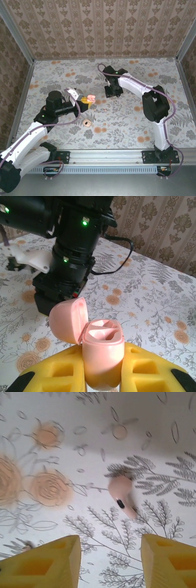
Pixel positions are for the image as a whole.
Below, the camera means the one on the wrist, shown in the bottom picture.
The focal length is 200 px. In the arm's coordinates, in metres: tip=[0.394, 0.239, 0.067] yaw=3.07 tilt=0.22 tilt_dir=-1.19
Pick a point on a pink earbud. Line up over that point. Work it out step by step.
Pink earbud: at (122, 494)
Where the gripper would land: (116, 501)
Offset right in the image ≈ 0.004 m
Offset up in the image ≈ 0.006 m
Image right, in the arm's axes = (cos(yaw), sin(yaw)) = (cos(3.07), sin(3.07)) = (-0.997, 0.072)
Image up, in the arm's axes = (-sin(yaw), cos(yaw)) = (-0.072, -0.997)
Move = offset right × image right + offset up × image up = 0.004 × (-0.997, 0.072) + 0.006 × (-0.072, -0.997) = (-0.004, -0.006) m
Goal = tip + move = (0.394, 0.239) + (-0.004, -0.006) = (0.390, 0.233) m
Distance to move = √((-0.004)² + (-0.006)²) = 0.007 m
Lined up before the move (within 0.02 m)? 0.007 < 0.02, so yes
